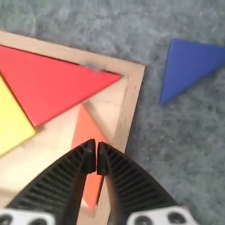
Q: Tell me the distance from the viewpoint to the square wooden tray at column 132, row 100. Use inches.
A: 5.9 in
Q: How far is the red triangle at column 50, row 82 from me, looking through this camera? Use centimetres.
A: 14.9 cm
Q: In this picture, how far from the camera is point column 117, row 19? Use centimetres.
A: 15.6 cm
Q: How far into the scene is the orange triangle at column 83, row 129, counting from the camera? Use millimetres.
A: 156 mm
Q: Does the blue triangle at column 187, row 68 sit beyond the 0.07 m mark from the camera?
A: yes
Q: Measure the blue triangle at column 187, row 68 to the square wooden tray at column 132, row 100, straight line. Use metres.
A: 0.044 m
